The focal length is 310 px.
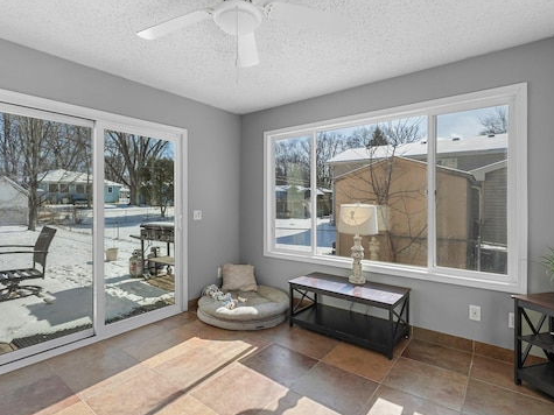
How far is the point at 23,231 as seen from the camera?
2438mm

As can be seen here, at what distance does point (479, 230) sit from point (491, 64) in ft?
4.57

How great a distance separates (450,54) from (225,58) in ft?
6.21

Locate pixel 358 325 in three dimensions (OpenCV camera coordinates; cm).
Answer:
(79, 116, 308)

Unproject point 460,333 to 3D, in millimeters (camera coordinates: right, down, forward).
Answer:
(1598, 1113, 2812)

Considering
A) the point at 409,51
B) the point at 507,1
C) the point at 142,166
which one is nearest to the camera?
the point at 507,1

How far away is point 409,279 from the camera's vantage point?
121 inches

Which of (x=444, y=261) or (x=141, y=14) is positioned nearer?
(x=141, y=14)

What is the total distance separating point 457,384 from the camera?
2309 millimetres

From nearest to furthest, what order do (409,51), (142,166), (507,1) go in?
1. (507,1)
2. (409,51)
3. (142,166)

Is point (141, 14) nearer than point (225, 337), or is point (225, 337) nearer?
point (141, 14)

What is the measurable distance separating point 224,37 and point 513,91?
232 cm

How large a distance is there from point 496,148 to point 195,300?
3.46m

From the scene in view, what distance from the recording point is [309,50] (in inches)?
99.9

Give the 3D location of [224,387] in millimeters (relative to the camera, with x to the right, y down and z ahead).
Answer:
(-382, 1289, 2196)

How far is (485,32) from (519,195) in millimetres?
1271

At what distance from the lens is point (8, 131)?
2.34 m

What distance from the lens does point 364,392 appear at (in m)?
2.19

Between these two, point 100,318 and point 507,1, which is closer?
point 507,1

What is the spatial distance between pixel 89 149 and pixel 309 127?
2374 mm

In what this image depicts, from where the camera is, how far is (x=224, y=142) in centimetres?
416

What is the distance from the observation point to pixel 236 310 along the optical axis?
125 inches

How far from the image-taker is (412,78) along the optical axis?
3.02 meters
